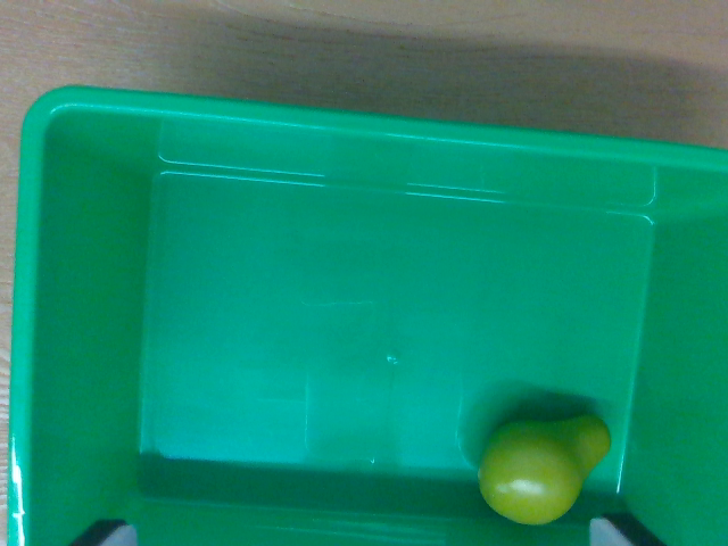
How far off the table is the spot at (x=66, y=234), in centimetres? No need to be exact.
12 cm.
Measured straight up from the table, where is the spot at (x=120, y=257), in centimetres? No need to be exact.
5 cm.
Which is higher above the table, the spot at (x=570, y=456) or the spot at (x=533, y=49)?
The spot at (x=570, y=456).
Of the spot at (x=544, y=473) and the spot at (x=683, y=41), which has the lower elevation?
The spot at (x=683, y=41).
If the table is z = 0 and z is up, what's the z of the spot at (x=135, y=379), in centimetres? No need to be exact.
2 cm.
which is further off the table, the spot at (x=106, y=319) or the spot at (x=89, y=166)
The spot at (x=89, y=166).
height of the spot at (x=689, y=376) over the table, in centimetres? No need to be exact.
5 cm.
